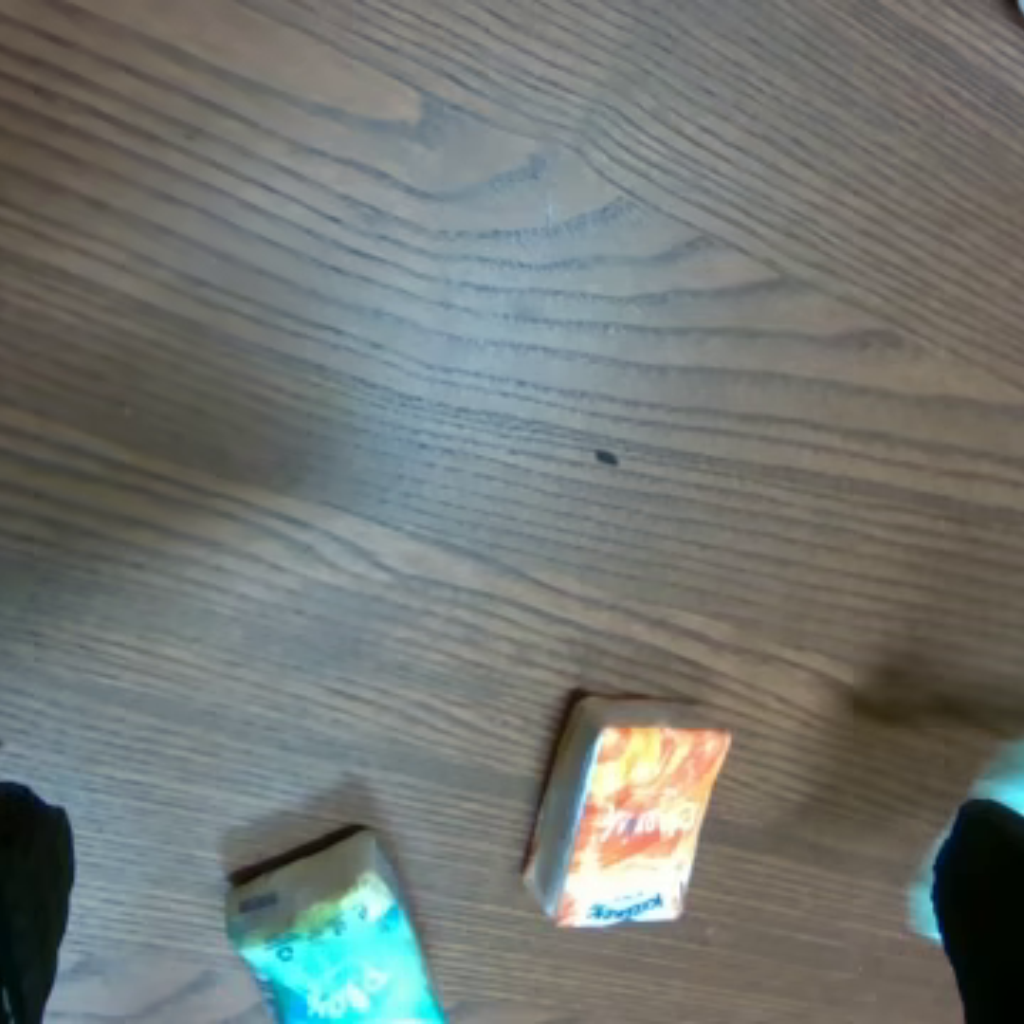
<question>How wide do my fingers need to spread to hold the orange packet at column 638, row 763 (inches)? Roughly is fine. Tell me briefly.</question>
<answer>Close to 2 inches.</answer>
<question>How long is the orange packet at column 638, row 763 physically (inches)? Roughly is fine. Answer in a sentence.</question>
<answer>I make the orange packet at column 638, row 763 about 3 inches.</answer>
